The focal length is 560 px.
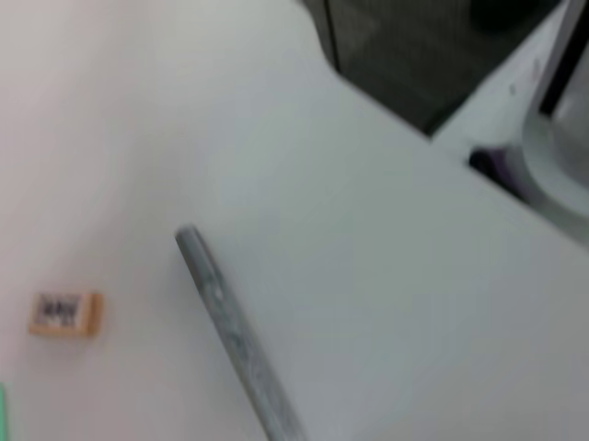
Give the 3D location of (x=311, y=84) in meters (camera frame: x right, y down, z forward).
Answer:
(0.013, -0.077, 0.312)

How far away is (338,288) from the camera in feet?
0.890

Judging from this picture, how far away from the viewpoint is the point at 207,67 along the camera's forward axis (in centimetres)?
33.0

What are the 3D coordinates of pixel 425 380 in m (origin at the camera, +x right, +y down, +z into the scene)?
(0.061, 0.070, 0.250)

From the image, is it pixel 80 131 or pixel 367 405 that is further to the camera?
pixel 80 131

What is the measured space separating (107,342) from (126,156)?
10.4 cm

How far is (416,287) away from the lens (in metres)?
0.265

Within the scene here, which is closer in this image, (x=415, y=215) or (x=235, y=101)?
(x=415, y=215)

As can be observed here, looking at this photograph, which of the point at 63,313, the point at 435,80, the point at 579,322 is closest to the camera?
the point at 579,322

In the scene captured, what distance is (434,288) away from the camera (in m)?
0.263

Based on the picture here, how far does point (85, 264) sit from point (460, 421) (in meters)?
0.200

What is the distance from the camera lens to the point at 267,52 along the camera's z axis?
325mm

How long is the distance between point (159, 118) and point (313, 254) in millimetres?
124

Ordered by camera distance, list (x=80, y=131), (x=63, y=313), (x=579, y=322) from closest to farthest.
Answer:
1. (x=579, y=322)
2. (x=63, y=313)
3. (x=80, y=131)

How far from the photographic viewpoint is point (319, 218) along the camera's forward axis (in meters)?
0.285

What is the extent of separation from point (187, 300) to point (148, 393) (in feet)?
0.154

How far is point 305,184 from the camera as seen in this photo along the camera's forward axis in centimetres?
29.3

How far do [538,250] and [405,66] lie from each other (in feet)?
2.293

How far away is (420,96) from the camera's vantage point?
88.0cm

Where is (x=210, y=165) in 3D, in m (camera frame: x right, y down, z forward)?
(-0.043, -0.031, 0.306)

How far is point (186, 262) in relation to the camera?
284mm

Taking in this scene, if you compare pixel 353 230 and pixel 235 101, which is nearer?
pixel 353 230
